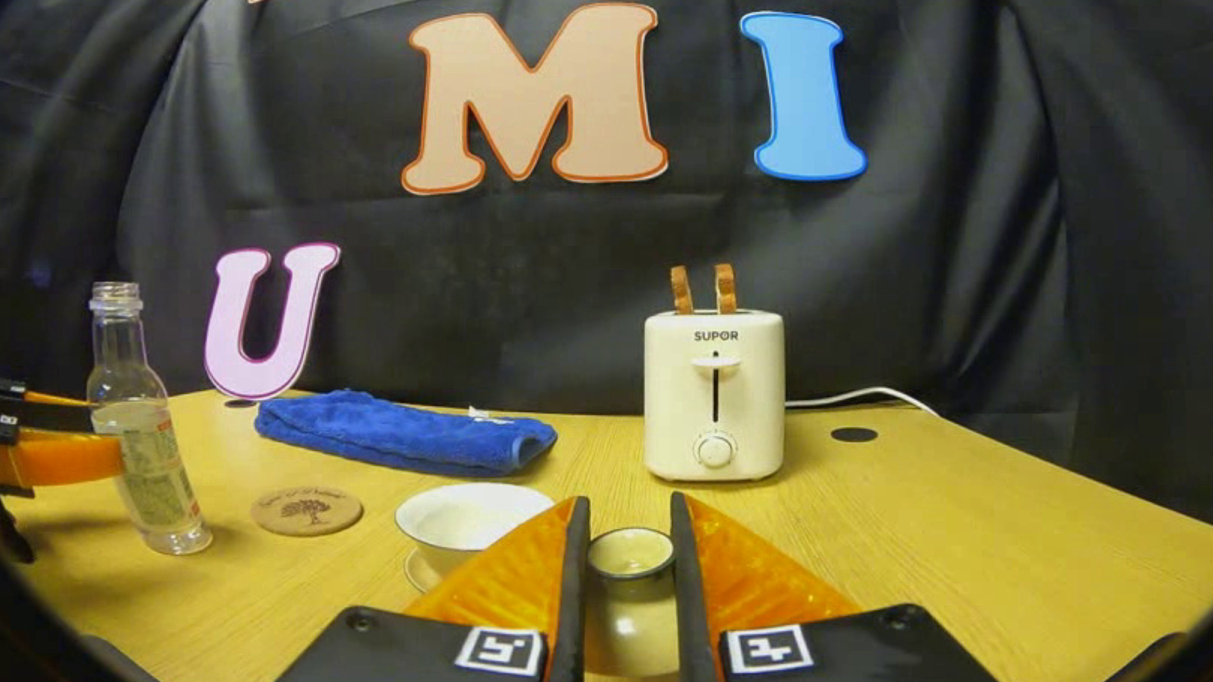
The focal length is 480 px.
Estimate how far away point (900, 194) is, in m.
0.596
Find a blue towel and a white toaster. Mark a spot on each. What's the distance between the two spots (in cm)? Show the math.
Blue towel: at (338, 421), depth ≈ 45.2 cm
White toaster: at (717, 351), depth ≈ 40.4 cm
Gap in the image plane ≈ 42.4 cm
Depth gap = 45.2 - 40.4 = 4.8 cm
Total distance = sqrt(gap in the image plane^2 + depth gap^2) = sqrt(42.4^2 + 4.8^2) = 42.7 cm
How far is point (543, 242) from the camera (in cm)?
67.9
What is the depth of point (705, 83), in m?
0.661
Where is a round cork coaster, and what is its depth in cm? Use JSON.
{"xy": [297, 511], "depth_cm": 27.4}
